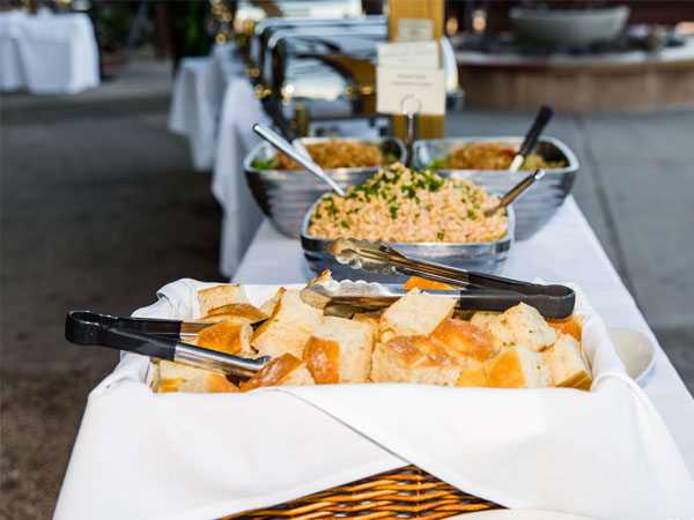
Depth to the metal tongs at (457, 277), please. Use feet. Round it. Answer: 4
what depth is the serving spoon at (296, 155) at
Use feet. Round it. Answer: 5
